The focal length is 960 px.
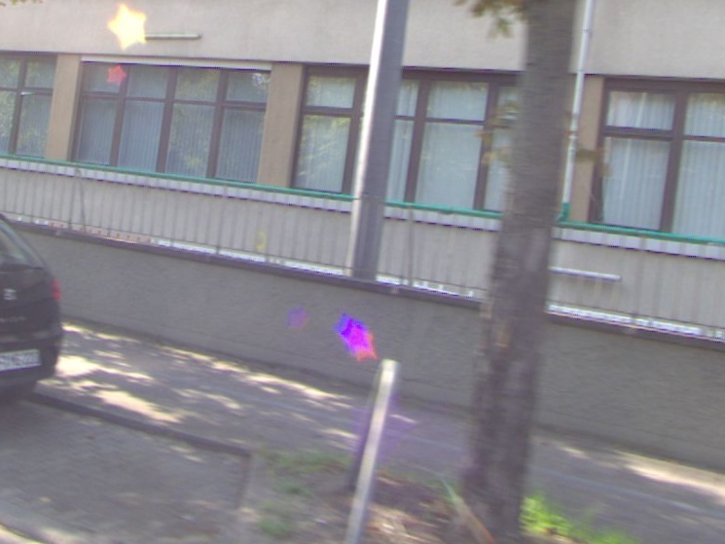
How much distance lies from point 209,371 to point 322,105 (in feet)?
38.6

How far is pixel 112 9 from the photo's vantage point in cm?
2123

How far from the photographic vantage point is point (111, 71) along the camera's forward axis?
21885 mm

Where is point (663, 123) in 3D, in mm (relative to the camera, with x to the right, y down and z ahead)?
(5047, -2504, 17446)

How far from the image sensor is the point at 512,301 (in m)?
4.64

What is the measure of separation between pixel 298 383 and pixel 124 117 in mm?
14370

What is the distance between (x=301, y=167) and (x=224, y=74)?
2662mm

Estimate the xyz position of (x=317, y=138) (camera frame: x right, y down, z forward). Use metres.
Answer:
(-0.97, -2.66, 19.90)

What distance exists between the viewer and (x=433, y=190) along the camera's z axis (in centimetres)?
1895

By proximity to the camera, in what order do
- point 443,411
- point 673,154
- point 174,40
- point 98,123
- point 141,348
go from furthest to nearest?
point 98,123 → point 174,40 → point 673,154 → point 141,348 → point 443,411

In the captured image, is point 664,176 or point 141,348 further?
point 664,176

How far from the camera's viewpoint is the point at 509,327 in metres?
4.63

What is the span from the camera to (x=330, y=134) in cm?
1979

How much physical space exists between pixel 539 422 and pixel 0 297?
186 inches

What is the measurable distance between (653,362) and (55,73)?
1749 cm

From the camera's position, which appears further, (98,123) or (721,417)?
(98,123)

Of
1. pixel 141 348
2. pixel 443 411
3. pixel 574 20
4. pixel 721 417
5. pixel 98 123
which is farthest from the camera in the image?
pixel 98 123

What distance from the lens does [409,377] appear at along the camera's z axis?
8.99m

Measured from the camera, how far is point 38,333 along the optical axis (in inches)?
237

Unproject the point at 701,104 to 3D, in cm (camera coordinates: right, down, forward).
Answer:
(560, -276, 1726)

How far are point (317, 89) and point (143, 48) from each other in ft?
13.9

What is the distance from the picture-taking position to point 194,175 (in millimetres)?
20899

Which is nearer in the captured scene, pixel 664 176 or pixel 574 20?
pixel 574 20
